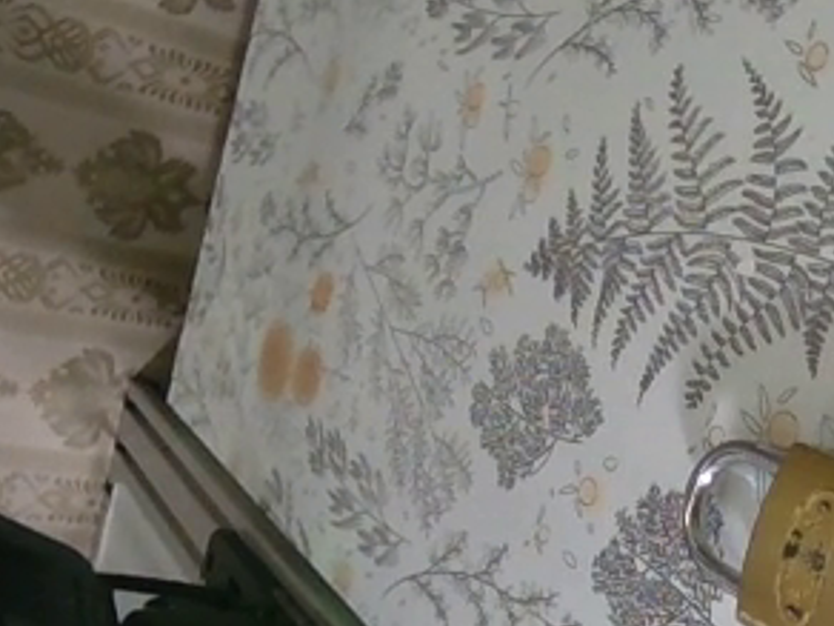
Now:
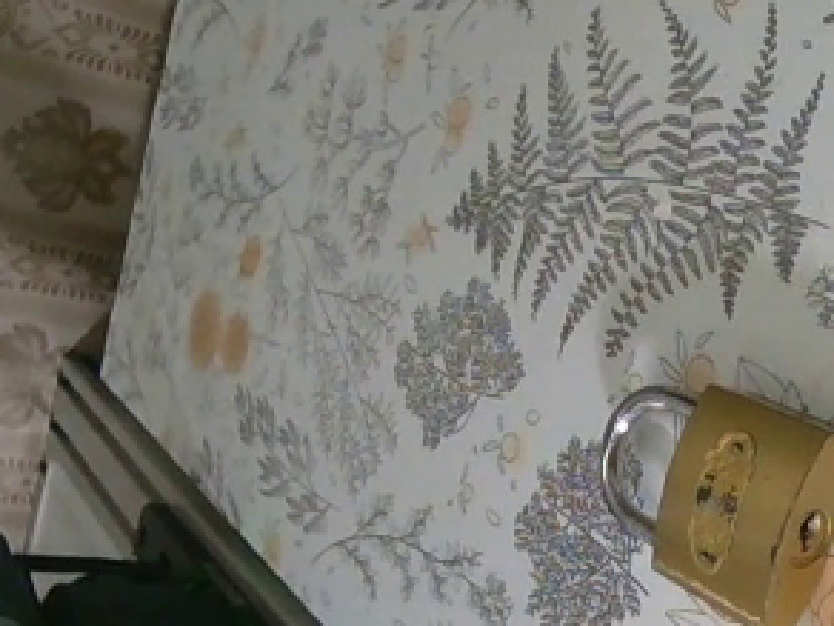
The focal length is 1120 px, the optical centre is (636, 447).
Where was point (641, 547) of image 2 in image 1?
[722, 596]
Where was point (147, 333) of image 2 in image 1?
[215, 361]
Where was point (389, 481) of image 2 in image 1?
[464, 519]
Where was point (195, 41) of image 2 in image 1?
[268, 78]
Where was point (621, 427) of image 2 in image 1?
[704, 479]
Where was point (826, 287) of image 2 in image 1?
out of view
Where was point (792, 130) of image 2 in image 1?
out of view
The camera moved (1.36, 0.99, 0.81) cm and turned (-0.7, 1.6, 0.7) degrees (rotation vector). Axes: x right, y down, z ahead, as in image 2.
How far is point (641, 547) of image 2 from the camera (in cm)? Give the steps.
Same point in image 1: (722, 596)
Lens distortion: small
Corrected for the turn = (722, 596) rotated by (0.7, -1.6, -0.7) degrees = (692, 581)
Shift in x = 692 - 641 = 51 px
Pixels from centre = 692 - 636 = 56 px
Depth = (focal length × move right - pixels from centre × move ahead) / shift = (1120 × 1.36 - 56 × 0.81) / 51 = (1523.2 - 45.36) / 51 = 1477.84 / 51 = 29.0 cm
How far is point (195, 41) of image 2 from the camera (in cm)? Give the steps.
Same point in image 1: (268, 78)
Lens distortion: small
Corrected for the turn = (268, 78) rotated by (0.7, -1.6, -0.7) degrees = (227, 64)
Shift in x = 227 - 195 = 32 px
Pixels from centre = 227 - 636 = -409 px
Depth = (focal length × move right - pixels from centre × move ahead) / shift = (1120 × 1.36 - (-409) × 0.81) / 32 = (1523.2 - (-331.29)) / 32 = 1854.49 / 32 = 58.0 cm
